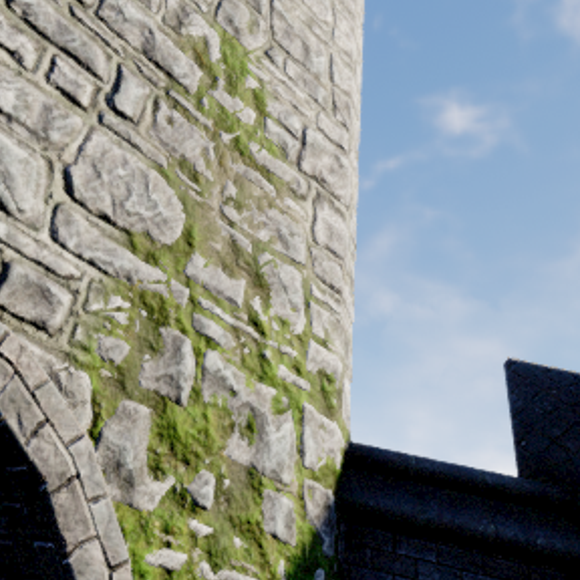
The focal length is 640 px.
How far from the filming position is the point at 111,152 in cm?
362

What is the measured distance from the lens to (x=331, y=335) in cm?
499

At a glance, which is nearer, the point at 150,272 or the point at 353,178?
the point at 150,272

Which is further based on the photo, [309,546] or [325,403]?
[325,403]

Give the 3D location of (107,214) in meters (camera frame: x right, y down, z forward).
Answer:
(-1.02, -0.42, 3.49)

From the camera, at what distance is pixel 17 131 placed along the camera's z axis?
3.10 meters

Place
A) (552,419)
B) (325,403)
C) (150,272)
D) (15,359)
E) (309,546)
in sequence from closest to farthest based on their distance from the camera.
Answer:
(15,359) < (150,272) < (309,546) < (325,403) < (552,419)

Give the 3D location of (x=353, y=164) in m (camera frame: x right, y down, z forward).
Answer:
(0.57, -1.22, 6.27)

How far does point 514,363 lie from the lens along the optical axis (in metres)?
5.74

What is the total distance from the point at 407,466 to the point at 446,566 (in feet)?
1.98

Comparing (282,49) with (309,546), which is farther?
(282,49)

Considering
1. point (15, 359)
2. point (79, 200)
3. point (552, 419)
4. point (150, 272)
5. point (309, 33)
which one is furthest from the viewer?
point (309, 33)

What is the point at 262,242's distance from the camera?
461cm

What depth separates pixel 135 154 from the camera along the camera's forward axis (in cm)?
379

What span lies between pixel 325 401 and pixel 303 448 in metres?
0.43

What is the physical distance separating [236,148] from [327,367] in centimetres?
168

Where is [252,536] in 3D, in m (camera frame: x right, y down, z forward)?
(-0.25, 1.30, 3.83)

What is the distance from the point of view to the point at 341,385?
502 centimetres

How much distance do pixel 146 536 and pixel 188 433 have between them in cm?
56

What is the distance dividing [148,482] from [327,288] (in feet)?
7.42

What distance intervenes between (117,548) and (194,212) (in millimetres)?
1982

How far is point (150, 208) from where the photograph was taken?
378 cm

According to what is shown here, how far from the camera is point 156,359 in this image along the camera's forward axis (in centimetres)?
354
